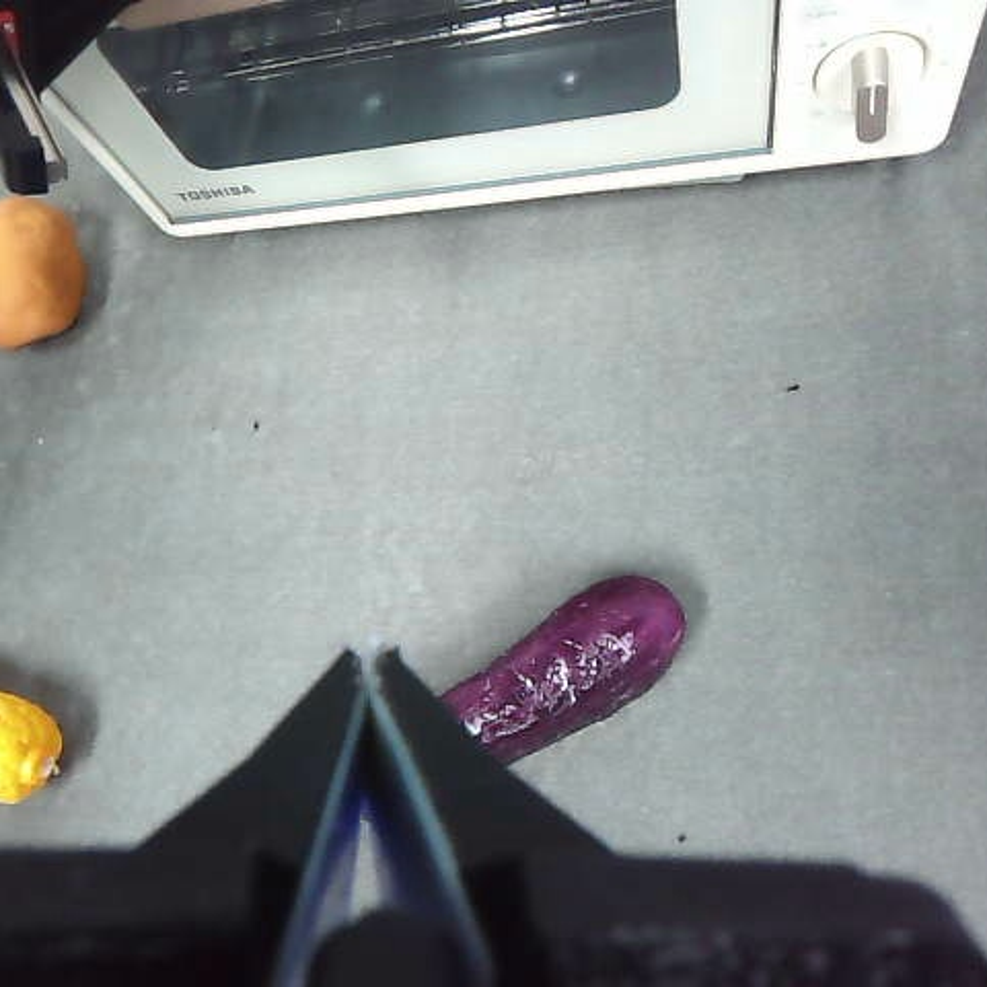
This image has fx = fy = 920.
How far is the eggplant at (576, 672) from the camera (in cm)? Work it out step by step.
Physical span ≈ 3.9 cm
Edge pixels: (541, 625), (608, 714)
Span in the image = √((608 − 541)² + (714 − 625)²) = 111 px
Distance from the camera = focal length × physical span / span in the image = 920 × 3.9 / 111 = 32.3 cm
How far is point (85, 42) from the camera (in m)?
0.322
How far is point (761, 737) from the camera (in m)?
0.348
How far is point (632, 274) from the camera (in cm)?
43.0
